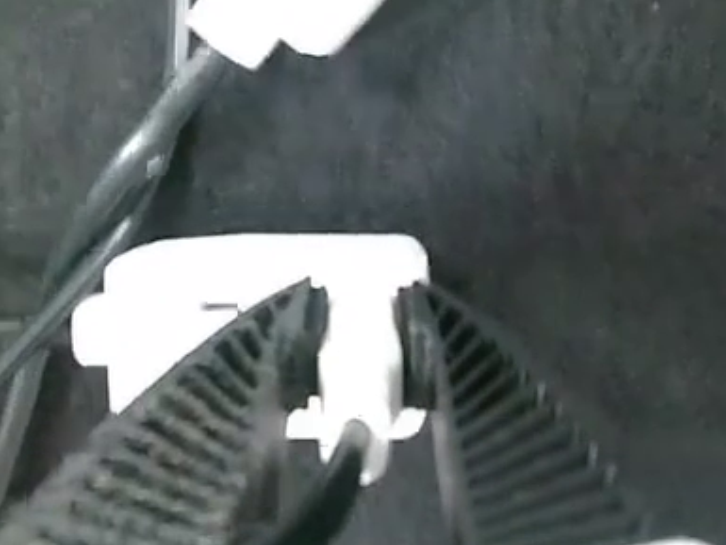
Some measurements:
The held plug at <193, 300> has a depth from the camera of 0.143 metres.
Pixel <51, 413> lies at roughly 0.166 metres from the camera.
Seen from the camera, pixel <434, 221> lies at a depth of 0.140 metres.
Relative to the camera, pixel <223, 197> sits at a depth of 0.145 metres.
From the viewpoint of this photo, pixel <346, 264> is 0.141 metres away.
